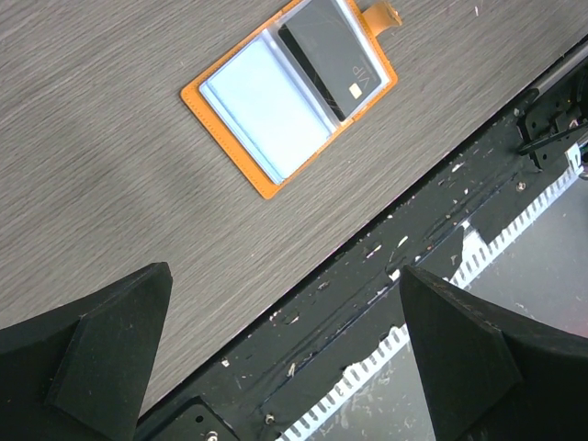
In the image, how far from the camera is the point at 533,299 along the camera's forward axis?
475mm

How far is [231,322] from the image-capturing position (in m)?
0.33

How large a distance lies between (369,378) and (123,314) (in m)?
0.34

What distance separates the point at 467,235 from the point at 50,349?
40.8 centimetres

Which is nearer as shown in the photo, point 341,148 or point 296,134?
point 296,134

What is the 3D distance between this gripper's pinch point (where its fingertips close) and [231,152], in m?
0.17

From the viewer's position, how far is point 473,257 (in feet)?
1.39

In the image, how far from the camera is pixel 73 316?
0.298ft

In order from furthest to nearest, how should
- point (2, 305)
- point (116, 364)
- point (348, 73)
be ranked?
1. point (348, 73)
2. point (2, 305)
3. point (116, 364)

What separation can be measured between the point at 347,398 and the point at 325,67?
1.000 ft

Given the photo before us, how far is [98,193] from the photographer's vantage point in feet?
0.89

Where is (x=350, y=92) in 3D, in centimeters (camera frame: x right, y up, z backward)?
(4.6, 10.5, -32.5)

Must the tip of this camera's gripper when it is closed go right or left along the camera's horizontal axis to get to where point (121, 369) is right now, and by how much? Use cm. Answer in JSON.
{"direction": "left", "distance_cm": 4.2}

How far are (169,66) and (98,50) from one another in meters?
0.04

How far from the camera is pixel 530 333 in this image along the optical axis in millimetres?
80

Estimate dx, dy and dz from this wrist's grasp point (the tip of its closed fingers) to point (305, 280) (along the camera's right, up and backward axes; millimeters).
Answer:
(14, -35, -205)

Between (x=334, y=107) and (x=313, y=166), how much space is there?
5.1 centimetres

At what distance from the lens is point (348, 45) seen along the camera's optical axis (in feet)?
1.05

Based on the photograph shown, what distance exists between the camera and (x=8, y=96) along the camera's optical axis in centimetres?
24.3

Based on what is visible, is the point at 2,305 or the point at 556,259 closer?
the point at 2,305

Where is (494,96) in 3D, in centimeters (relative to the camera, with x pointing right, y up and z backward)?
(20.3, 12.6, -40.0)

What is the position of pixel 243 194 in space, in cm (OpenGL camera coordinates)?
(-3.9, 2.1, -31.3)

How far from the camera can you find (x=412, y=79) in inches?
14.12

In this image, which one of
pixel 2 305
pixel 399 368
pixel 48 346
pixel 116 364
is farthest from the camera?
pixel 399 368

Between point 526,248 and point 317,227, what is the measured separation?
273mm

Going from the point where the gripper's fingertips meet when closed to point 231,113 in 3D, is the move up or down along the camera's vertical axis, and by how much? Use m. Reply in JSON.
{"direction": "up", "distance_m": 0.097}

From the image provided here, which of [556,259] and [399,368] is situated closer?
[399,368]
